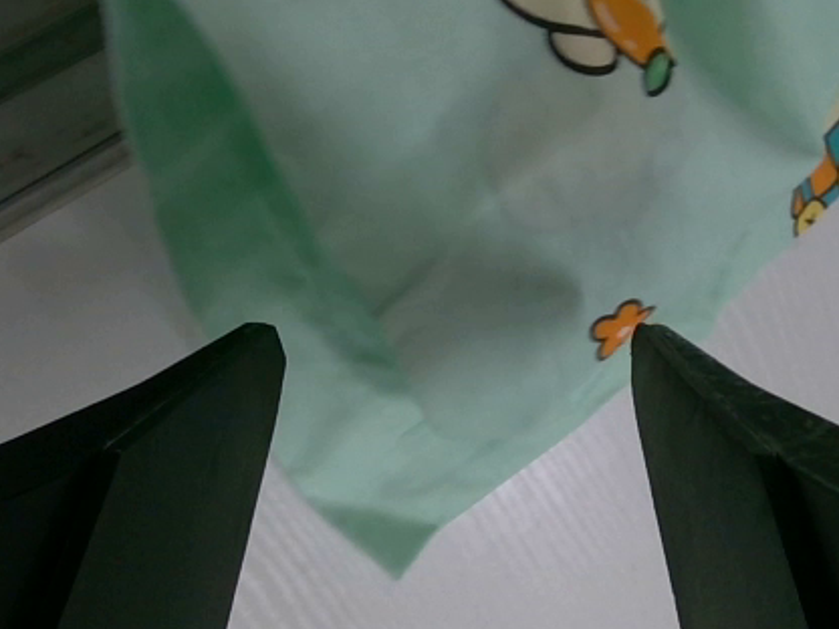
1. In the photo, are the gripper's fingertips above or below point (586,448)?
above
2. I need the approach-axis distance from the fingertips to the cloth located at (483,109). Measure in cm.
2.7 cm
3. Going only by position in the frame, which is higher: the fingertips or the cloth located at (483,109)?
the cloth located at (483,109)
